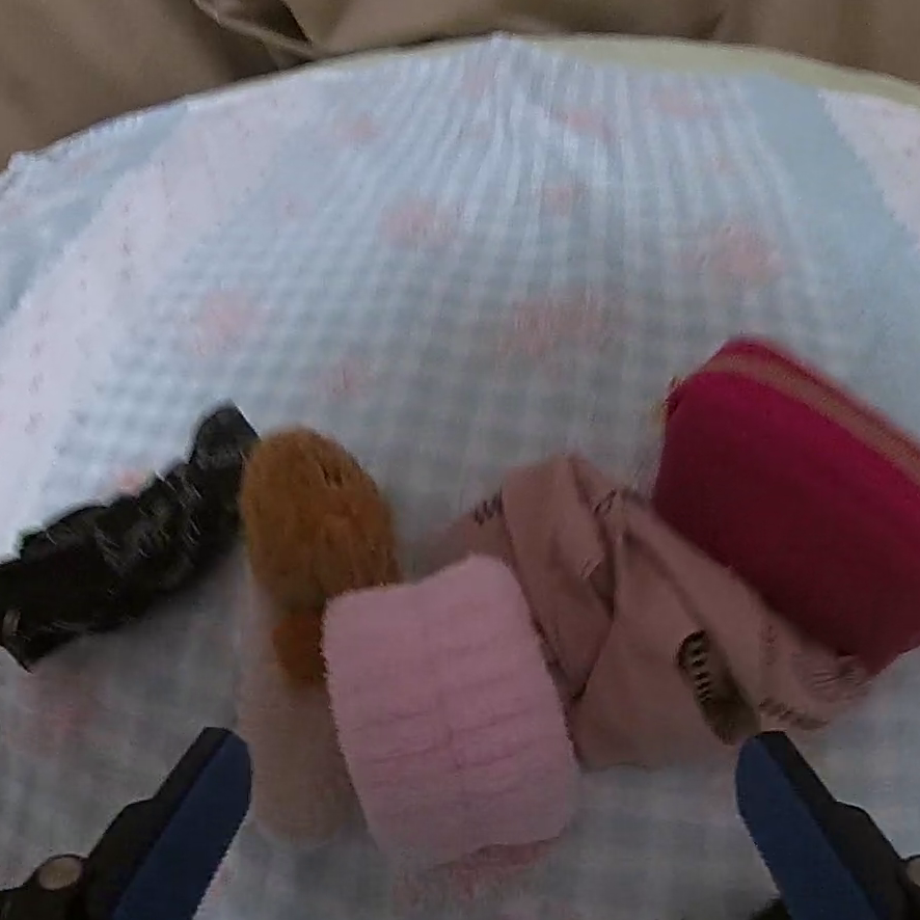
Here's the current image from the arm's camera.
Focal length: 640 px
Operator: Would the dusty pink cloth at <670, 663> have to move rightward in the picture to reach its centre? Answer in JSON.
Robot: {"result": "no"}
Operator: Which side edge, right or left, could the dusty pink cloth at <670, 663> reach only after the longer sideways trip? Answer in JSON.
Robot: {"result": "left"}
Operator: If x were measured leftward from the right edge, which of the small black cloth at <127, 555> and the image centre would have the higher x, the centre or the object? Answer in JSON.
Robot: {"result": "the object"}
